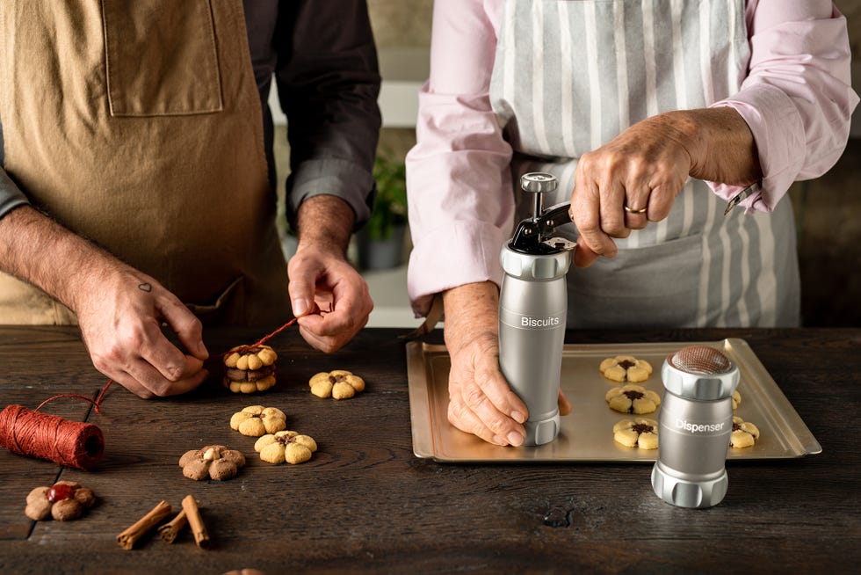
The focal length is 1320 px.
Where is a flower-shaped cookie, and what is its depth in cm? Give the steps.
Location: (59, 501)
Opposite edges: (25, 508), (95, 496)
Apparent span = sqrt((95 - 25)^2 + (508 - 496)^2) = 71 px
Actual span: about 5.4 cm
Depth = focal length * actual span / apparent span = 1320 * 5.4 / 71 = 100.4 cm
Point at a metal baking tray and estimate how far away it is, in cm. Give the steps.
Location: (596, 412)
Opposite edges: (410, 409), (793, 409)
Apparent span = 793 - 410 = 383 px
Actual span: about 33.1 cm
Depth = focal length * actual span / apparent span = 1320 * 33.1 / 383 = 114.1 cm
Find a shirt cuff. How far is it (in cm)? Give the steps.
Location: (770, 144)
Opposite edges: (766, 211), (769, 85)
Apparent span = sqrt((769 - 766)^2 + (211 - 85)^2) = 126 px
Actual span: about 11.0 cm
Depth = focal length * actual span / apparent span = 1320 * 11.0 / 126 = 115.2 cm
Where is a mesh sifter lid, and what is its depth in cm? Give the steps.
Location: (699, 374)
Opposite edges: (661, 369), (738, 377)
Apparent span = sqrt((738 - 661)^2 + (377 - 369)^2) = 77 px
Actual span: about 5.7 cm
Depth = focal length * actual span / apparent span = 1320 * 5.7 / 77 = 97.7 cm
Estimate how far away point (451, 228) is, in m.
1.262
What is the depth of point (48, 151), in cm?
130.6
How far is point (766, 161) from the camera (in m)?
1.144
